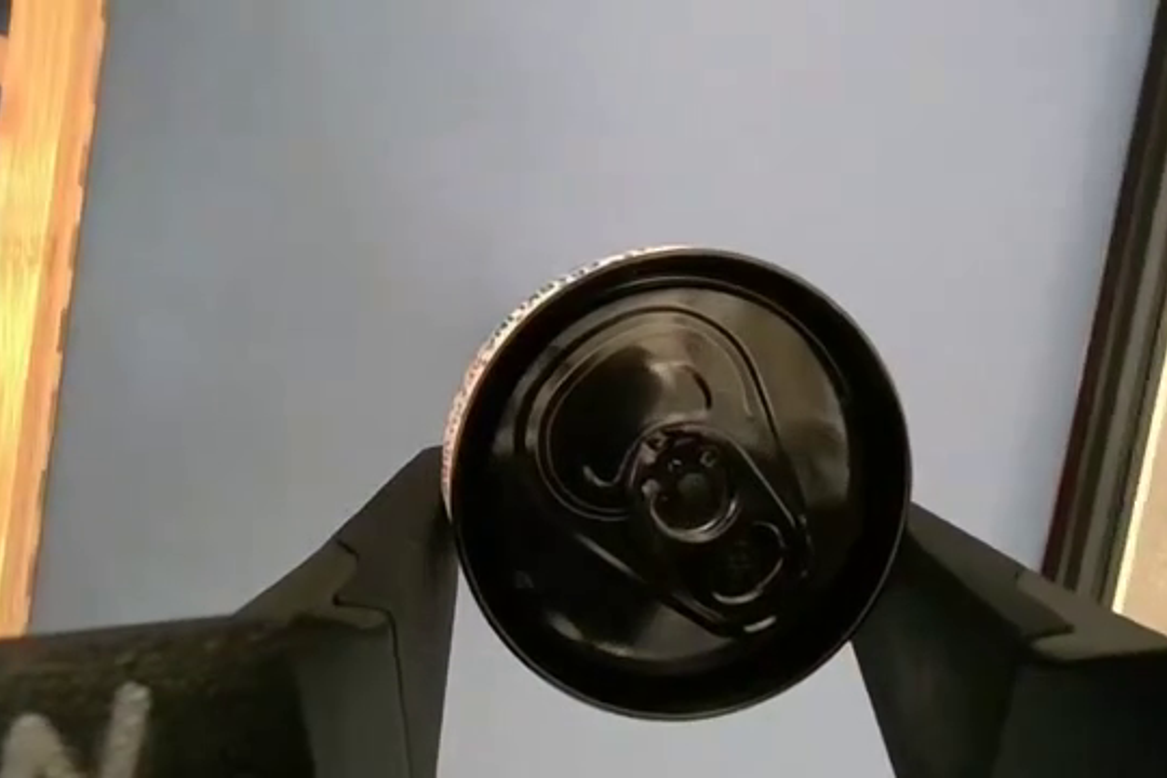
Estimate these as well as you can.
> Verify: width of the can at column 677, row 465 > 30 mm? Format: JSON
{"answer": true}
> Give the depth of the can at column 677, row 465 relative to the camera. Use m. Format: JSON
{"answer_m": 0.090}
